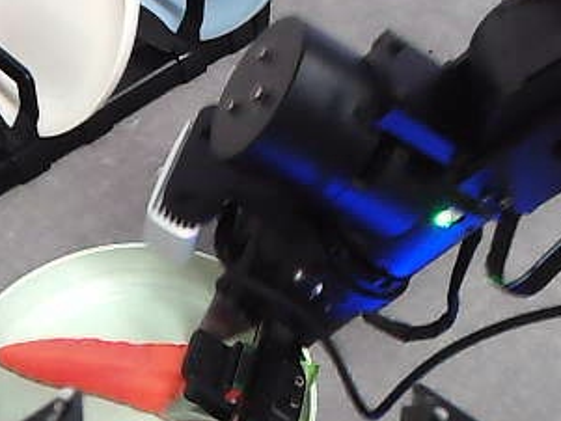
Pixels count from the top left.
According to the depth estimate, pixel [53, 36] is fifty-six centimetres from the camera.
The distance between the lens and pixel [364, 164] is thirty centimetres.
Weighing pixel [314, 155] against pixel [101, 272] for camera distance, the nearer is pixel [314, 155].
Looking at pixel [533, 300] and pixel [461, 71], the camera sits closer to pixel [461, 71].
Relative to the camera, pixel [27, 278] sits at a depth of forty-nine centimetres.
